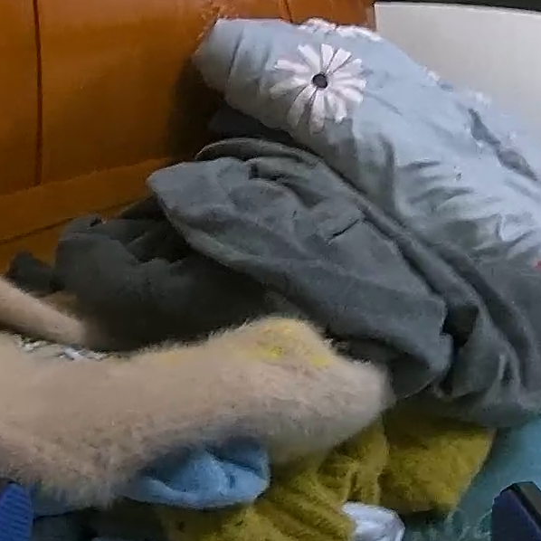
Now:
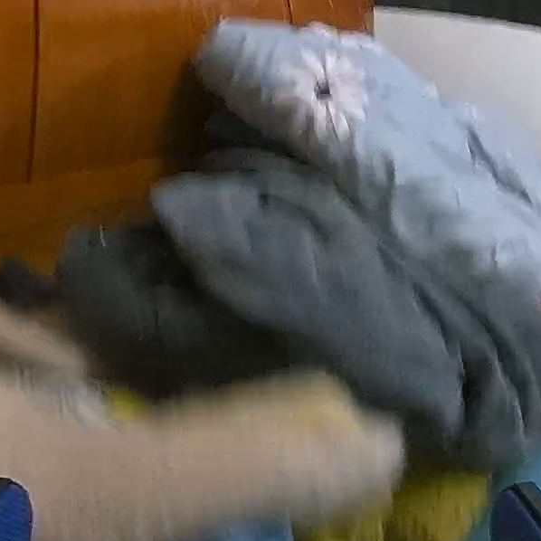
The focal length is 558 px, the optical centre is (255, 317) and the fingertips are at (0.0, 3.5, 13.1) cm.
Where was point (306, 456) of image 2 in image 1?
[280, 384]
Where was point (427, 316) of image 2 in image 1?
[412, 271]
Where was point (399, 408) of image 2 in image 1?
[381, 353]
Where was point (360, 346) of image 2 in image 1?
[337, 292]
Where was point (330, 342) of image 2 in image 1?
[308, 289]
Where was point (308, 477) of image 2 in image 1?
[283, 403]
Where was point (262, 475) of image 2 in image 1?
[237, 401]
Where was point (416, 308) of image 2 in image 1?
[401, 263]
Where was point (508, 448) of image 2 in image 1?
[506, 404]
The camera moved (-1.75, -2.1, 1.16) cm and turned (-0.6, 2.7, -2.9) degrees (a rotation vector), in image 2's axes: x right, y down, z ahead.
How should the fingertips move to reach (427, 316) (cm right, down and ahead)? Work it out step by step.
Same point in image 1: (412, 271)
Lens distortion: small
Corrected for the turn = (412, 271) rotated by (0.6, -2.7, 2.9) degrees = (386, 273)
Shift in y = 273 - 316 = -43 px
Pixels from centre = 273 - 317 = -44 px
Depth = (focal length × move down - pixels from centre × move ahead) / shift = (558 × (-2.1) - (-44) × 1.16) / (-43) = (-1171.8 - (-51.04)) / (-43) = -1120.76 / (-43) = 26.1 cm
Right of the camera ≈ 8.3 cm
Down from the camera ≈ -0.1 cm
From the fingertips = (right, down, depth) - fingertips = (8.3, -0.1, 26.1) - (0.0, 3.5, 13.1) = (8.3, -3.6, 13.0) cm
Between the fingers? no
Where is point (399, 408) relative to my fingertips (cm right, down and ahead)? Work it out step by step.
Same point in image 1: (381, 353)
Lens distortion: small
Corrected for the turn = (381, 353) rotated by (0.6, -2.7, 2.9) degrees = (352, 352)
Shift in y = 352 - 408 = -56 px
Pixels from centre = 352 - 317 = 35 px
Depth = (focal length × move down - pixels from centre × move ahead) / shift = (558 × (-2.1) - 35 × 1.16) / (-56) = (-1171.8 - 40.6) / (-56) = -1212.4 / (-56) = 21.7 cm
Right of the camera ≈ 5.8 cm
Down from the camera ≈ 3.7 cm
From the fingertips = (right, down, depth) - fingertips = (5.8, 3.7, 21.7) - (0.0, 3.5, 13.1) = (5.8, 0.2, 8.6) cm
Between the fingers? no
